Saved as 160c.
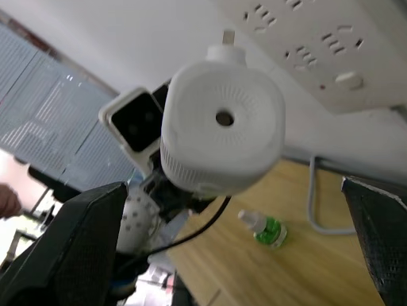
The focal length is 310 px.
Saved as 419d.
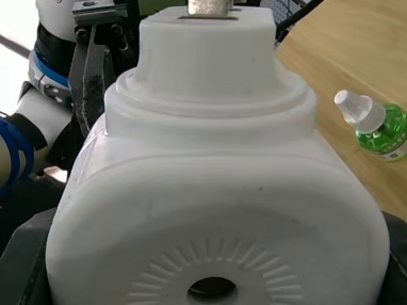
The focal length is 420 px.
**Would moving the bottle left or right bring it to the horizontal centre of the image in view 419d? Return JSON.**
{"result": "left"}

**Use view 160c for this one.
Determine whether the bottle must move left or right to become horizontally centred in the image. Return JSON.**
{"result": "left"}

